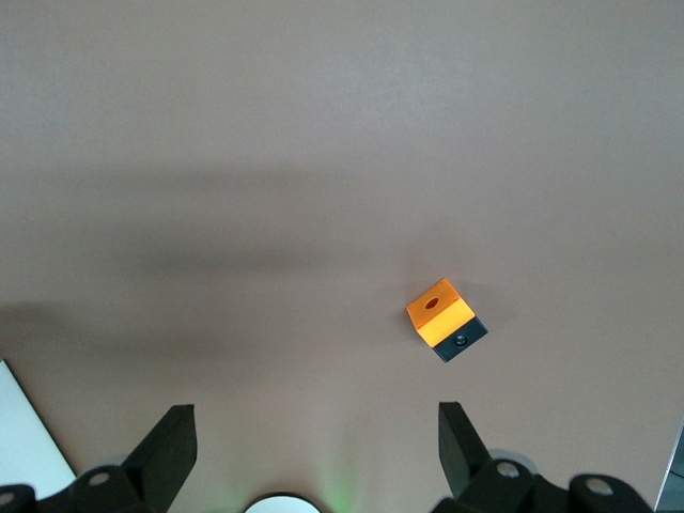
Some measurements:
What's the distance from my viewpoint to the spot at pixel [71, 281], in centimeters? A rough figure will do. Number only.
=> 56
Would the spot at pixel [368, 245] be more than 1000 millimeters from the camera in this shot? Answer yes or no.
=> no
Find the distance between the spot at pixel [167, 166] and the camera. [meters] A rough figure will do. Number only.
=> 0.53
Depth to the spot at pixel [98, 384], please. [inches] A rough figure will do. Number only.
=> 24
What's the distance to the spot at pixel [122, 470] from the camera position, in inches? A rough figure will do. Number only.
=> 4
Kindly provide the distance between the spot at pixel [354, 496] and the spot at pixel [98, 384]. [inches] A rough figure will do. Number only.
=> 18
